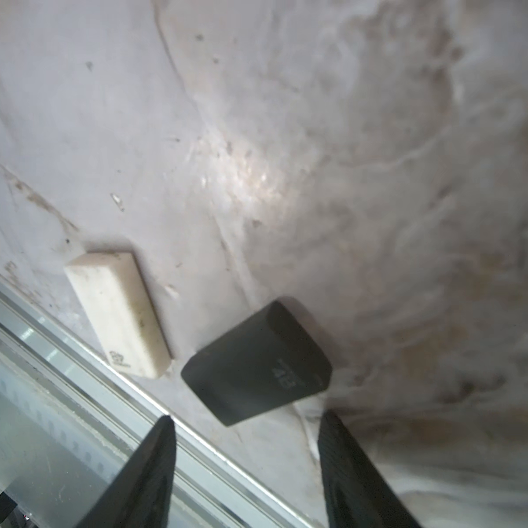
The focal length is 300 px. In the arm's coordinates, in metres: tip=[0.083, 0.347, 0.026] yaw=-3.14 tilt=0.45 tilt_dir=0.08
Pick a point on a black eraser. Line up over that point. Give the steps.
Black eraser: at (265, 365)
Spot straight below the gripper: (252, 428)
Gap right in the picture ≈ 0.004 m
Gap up in the picture ≈ 0.028 m
Picture right, in the arm's axes = (cos(yaw), sin(yaw)) = (cos(-3.14), sin(-3.14)) = (-1.000, -0.002)
Picture up, in the arm's axes = (-sin(yaw), cos(yaw)) = (0.002, -1.000)
Move = gap right · picture right + gap up · picture up = 0.004 · (-1.000, -0.002) + 0.028 · (0.002, -1.000) = (-0.004, -0.028) m
Target = tip + move = (0.083, 0.347) + (-0.004, -0.028) = (0.079, 0.319) m
Length of the move = √((-0.004)² + (-0.028)²) = 0.028 m
Already lined up (within 0.02 m)? 0.028 ≥ 0.02, so no
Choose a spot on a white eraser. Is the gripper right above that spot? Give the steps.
White eraser: at (103, 276)
Spot straight below the gripper: (252, 428)
Gap right in the picture ≈ -0.051 m
Gap up in the picture ≈ 0.042 m
Picture right, in the arm's axes = (cos(yaw), sin(yaw)) = (cos(-3.14), sin(-3.14)) = (-1.000, -0.002)
Picture up, in the arm's axes = (-sin(yaw), cos(yaw)) = (0.002, -1.000)
Move = gap right · picture right + gap up · picture up = -0.051 · (-1.000, -0.002) + 0.042 · (0.002, -1.000) = (0.051, -0.042) m
Target = tip + move = (0.083, 0.347) + (0.051, -0.042) = (0.134, 0.305) m
Length of the move = √(0.051² + (-0.042)²) = 0.066 m
Lined up (within 0.02 m)? 0.066 ≥ 0.02, so no
